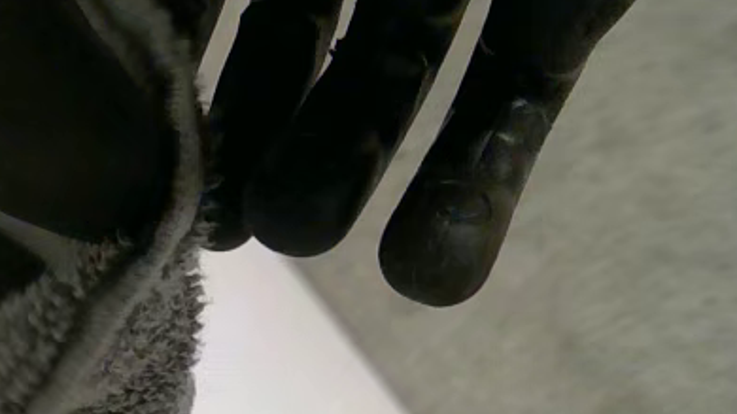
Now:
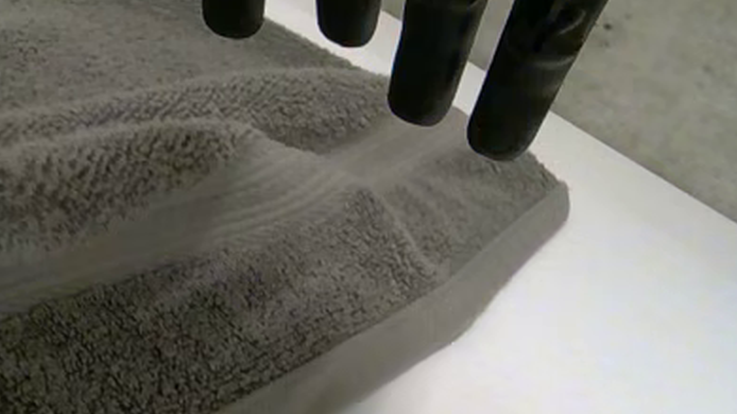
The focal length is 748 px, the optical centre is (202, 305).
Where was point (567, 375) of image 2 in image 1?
out of view
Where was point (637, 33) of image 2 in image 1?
[435, 313]
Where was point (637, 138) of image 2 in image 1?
[413, 397]
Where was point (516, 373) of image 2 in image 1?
out of view
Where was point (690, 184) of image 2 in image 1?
out of view
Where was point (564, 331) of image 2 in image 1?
out of view
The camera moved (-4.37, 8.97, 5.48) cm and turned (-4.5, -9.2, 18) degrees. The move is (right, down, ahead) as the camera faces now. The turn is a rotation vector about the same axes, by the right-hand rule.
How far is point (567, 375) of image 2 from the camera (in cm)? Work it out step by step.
In image 1: out of view, so can't triangulate
Depth by eye ≈ 28.6 cm
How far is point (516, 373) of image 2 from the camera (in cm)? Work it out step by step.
In image 1: out of view, so can't triangulate
Depth by eye ≈ 27.3 cm
